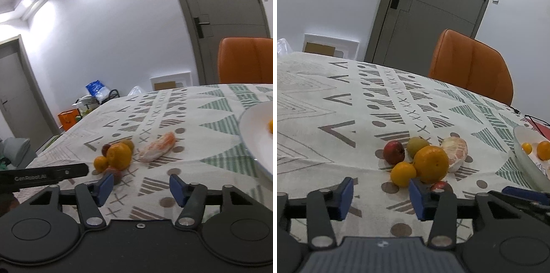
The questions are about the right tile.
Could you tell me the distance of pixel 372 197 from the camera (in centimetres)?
17.3

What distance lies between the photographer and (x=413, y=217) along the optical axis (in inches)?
6.74

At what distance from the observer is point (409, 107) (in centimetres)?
33.9

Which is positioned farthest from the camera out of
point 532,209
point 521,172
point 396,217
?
point 521,172

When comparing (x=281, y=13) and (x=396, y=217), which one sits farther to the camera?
(x=281, y=13)

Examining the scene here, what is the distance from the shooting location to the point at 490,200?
94 mm

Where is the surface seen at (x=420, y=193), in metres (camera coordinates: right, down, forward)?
(0.004, 0.031, 0.109)

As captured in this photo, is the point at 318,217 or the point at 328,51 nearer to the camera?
the point at 318,217

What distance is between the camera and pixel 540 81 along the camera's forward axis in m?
1.023

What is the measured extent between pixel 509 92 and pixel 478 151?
0.705 meters

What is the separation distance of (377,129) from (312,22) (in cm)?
153.6

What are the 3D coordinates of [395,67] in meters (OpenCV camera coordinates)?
(-0.146, -0.591, 1.678)

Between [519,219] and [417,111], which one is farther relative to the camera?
[417,111]

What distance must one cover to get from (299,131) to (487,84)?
0.860 meters

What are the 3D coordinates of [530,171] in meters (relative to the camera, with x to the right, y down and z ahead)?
(0.186, 0.055, 0.280)

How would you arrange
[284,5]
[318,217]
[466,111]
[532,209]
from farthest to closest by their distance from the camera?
[284,5] → [466,111] → [532,209] → [318,217]

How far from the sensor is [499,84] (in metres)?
0.874

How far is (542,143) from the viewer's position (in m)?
0.372

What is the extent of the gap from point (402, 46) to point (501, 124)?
1380mm

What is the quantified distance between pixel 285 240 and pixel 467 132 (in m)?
0.322

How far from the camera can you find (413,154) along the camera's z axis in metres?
0.234

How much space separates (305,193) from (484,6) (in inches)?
76.83

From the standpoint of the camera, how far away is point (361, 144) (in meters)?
0.220
